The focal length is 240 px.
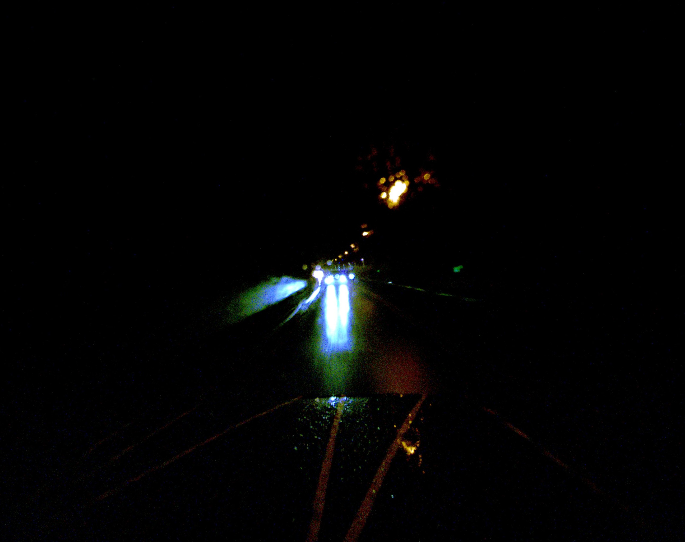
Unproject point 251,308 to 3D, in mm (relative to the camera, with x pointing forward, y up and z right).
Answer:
(8086, -1165, -3087)

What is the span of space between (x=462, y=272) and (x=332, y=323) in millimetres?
10127

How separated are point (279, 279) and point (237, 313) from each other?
18.1 ft

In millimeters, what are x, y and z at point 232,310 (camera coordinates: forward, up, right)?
(6772, -1034, -3128)

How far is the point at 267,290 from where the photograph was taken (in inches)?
399

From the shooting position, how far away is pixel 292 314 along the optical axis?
8941mm

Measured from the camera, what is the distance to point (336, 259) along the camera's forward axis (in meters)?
70.0

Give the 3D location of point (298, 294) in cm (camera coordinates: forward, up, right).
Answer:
(1655, -142, -310)

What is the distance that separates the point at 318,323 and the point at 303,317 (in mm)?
1281

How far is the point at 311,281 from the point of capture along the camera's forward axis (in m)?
28.1

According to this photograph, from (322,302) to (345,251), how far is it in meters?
30.0

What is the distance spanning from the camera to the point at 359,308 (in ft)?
33.8

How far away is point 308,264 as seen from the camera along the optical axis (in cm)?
2740

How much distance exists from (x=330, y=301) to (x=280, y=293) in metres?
2.77

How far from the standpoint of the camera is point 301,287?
1933cm

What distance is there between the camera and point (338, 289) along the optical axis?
2864 cm

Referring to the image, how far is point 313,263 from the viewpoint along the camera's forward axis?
118 ft
